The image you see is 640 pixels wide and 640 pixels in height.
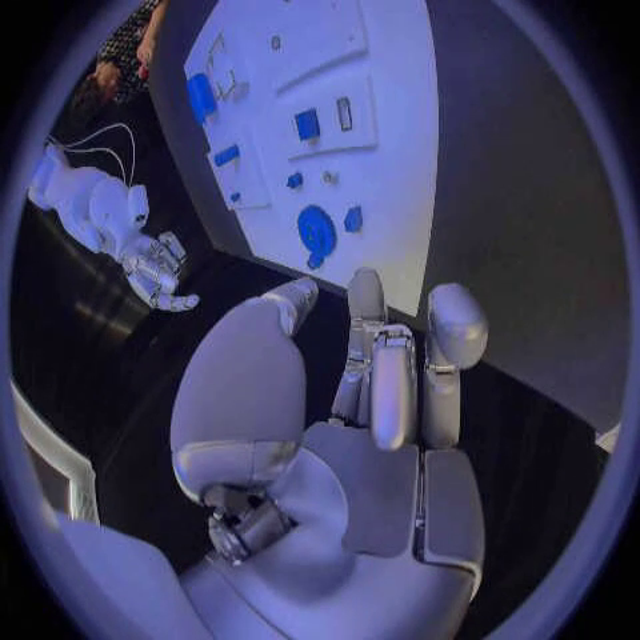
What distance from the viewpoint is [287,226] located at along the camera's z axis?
10.94 inches

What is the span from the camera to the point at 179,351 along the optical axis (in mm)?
817

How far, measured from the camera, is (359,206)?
0.593 ft

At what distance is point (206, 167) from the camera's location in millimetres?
311

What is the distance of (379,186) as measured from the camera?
0.501 ft

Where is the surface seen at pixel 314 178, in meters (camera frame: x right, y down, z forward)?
(-0.012, -0.136, 0.190)

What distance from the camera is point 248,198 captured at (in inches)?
10.67

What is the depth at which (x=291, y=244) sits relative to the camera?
11.94 inches

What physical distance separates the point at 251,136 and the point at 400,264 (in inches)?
9.67

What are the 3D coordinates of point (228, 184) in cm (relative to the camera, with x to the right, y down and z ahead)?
(-18.0, -20.4, 27.5)

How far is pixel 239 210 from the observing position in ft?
1.09

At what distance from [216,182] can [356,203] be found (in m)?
0.35

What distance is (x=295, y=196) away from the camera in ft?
0.74

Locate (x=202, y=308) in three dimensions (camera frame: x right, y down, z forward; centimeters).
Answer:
(-71.6, -5.2, 91.1)

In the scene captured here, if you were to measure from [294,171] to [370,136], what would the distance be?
11.3 centimetres

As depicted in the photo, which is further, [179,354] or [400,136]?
[179,354]

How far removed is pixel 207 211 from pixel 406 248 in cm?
57.1

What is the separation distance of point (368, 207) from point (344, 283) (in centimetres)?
11.3

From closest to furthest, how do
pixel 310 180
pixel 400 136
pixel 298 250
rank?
pixel 400 136 → pixel 310 180 → pixel 298 250

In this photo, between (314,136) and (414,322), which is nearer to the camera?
(314,136)

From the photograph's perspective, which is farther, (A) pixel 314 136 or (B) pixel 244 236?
(B) pixel 244 236

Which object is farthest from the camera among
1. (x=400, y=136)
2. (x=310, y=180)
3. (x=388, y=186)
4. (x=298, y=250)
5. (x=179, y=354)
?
(x=179, y=354)

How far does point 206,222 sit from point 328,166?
55.7 centimetres
